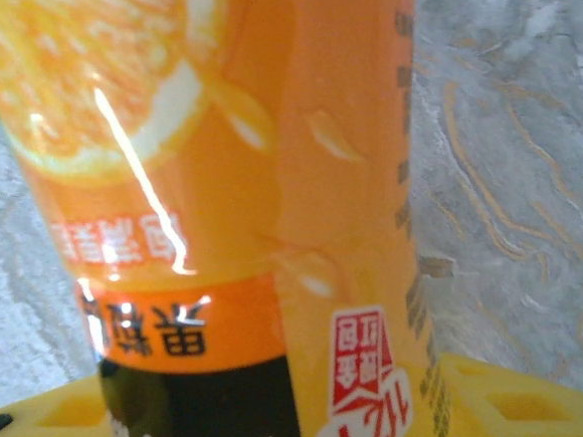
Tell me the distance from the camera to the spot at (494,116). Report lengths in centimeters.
About 10.3cm.
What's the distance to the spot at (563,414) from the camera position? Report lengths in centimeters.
About 6.1cm.
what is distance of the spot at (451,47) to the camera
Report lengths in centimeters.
About 10.3cm.
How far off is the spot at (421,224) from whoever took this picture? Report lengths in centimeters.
About 11.0cm.
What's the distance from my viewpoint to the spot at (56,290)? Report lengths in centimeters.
About 13.0cm.
